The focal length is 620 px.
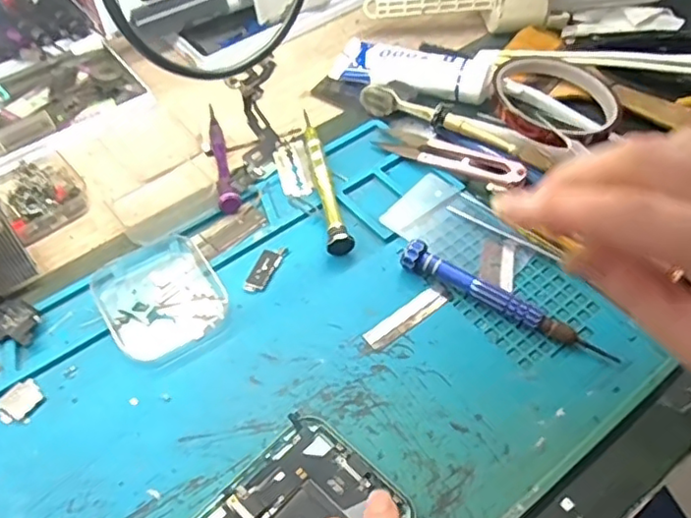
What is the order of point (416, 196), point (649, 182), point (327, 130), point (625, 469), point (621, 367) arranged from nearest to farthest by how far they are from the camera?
point (649, 182), point (625, 469), point (621, 367), point (416, 196), point (327, 130)

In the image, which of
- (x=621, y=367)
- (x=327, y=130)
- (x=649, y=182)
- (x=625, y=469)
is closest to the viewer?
(x=649, y=182)

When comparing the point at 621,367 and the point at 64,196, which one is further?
the point at 64,196

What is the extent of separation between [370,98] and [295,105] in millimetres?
60

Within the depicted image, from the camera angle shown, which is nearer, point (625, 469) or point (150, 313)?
point (625, 469)

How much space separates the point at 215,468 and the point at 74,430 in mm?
75

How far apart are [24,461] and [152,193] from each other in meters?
0.18

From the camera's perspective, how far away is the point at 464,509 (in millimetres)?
277

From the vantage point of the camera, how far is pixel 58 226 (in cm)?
38.6

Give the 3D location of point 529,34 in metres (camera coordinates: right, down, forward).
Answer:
(0.141, -0.172, 0.486)

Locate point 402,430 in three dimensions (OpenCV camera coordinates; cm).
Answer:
(2.8, 8.5, 30.2)

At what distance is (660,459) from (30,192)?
383 mm

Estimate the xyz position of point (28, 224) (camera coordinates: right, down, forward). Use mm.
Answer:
(-198, -21, 381)

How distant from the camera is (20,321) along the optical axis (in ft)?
1.08

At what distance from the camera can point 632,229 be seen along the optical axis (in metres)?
0.21

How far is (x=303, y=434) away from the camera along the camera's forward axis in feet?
0.97

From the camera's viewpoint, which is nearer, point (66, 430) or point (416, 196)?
point (66, 430)

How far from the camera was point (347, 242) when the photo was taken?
359 mm

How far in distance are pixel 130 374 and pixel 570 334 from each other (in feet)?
0.77

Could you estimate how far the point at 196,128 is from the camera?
0.44 meters

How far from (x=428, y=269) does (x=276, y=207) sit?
0.343 ft

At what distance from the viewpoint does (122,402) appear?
12.15 inches

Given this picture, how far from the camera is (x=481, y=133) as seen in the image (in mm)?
418
